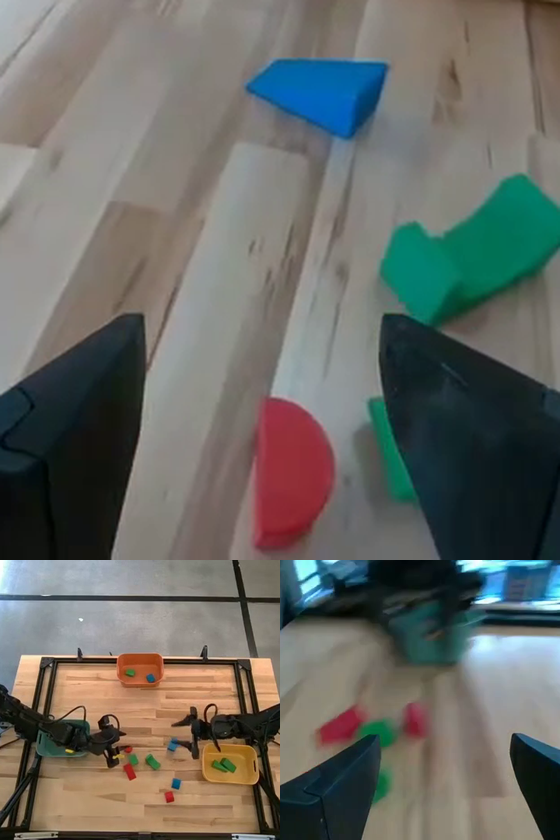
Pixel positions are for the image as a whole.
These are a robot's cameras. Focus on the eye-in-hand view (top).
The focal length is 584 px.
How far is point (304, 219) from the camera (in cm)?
24.5
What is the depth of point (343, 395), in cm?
20.2
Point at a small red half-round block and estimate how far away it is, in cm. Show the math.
Position in the image: (293, 471)
Endpoints: (253, 474), (334, 474)
Size in the image = 334 - 253 = 81 px
Real size ~ 2.3 cm
Distance from the camera = focal length * real size / size in the image = 584 * 2.3 / 81 = 16.6 cm
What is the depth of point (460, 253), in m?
0.221
